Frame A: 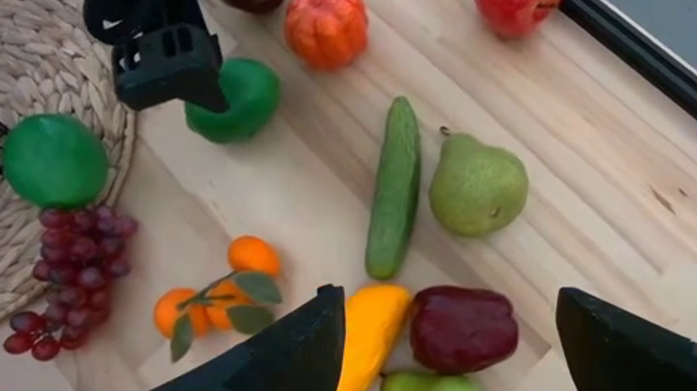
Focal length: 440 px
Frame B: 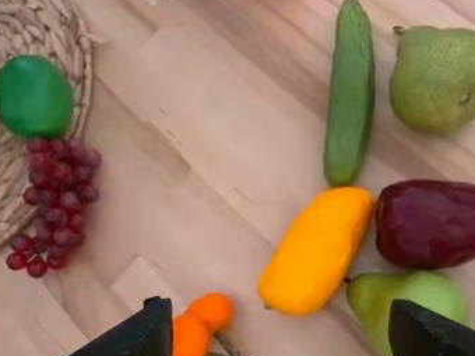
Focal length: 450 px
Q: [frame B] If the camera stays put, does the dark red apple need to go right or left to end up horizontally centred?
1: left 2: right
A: 1
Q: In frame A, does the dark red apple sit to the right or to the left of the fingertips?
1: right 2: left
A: 1
